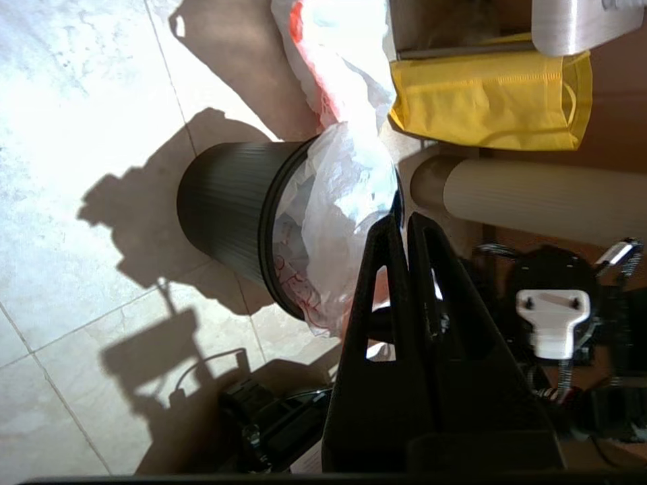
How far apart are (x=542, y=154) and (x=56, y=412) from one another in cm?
107.2

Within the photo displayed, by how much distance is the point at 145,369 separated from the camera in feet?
2.346

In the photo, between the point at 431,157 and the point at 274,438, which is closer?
the point at 274,438

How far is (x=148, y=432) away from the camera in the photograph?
0.739 m

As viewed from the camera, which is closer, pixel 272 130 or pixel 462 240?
pixel 272 130

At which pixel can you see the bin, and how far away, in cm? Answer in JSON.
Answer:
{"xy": [228, 215], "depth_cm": 55.6}

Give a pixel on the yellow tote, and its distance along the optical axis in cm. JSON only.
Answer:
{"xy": [492, 101], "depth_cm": 79.2}

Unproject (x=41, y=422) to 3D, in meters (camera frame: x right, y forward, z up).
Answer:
(-0.384, 0.630, -0.247)

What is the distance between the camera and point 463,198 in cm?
98.4

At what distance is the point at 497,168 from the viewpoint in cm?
94.4

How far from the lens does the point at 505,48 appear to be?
0.764m

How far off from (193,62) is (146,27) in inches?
2.97

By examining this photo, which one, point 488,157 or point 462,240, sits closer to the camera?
point 488,157

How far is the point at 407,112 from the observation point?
36.40 inches

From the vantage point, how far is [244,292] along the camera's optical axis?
816 millimetres

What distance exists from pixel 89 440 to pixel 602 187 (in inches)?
38.19

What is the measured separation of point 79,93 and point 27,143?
87 mm

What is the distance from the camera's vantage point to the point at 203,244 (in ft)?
2.203

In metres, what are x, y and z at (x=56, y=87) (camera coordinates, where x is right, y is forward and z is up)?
(-0.322, 0.561, 0.188)
